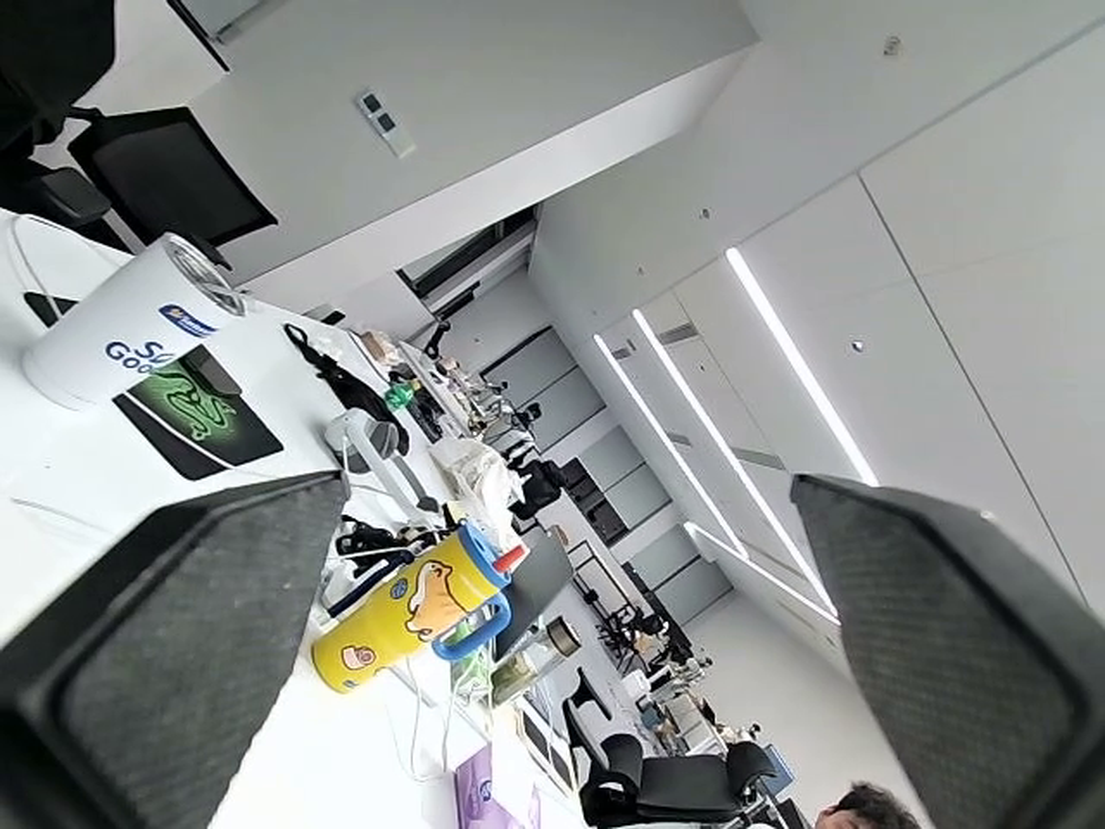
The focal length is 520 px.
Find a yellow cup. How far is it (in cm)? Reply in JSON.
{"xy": [408, 612], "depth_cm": 54.2}
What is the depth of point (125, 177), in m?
1.46
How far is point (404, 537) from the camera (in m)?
0.79
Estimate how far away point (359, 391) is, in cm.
130.5
